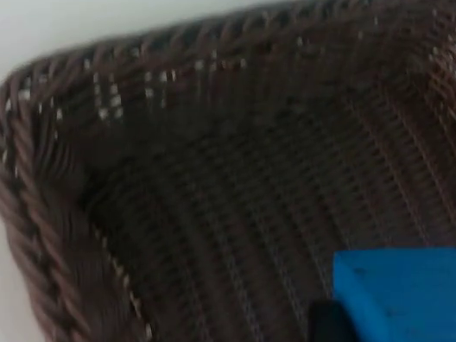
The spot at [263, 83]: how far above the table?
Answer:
It's 3.9 cm up.
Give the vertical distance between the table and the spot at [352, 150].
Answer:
Its height is 1.6 cm.
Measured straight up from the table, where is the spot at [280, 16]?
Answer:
Its height is 7.0 cm.
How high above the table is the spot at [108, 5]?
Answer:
Its height is 0.0 cm.
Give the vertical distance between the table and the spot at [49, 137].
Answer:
Its height is 5.9 cm.
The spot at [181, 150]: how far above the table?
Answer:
Its height is 1.6 cm.
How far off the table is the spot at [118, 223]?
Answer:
It's 1.6 cm up.
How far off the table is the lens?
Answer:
The camera is at 26.7 cm.
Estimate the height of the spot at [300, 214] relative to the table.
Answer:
It's 1.7 cm up.
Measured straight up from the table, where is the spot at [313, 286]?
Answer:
Its height is 1.7 cm.
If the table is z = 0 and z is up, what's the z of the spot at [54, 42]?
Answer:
Its height is 0.0 cm.
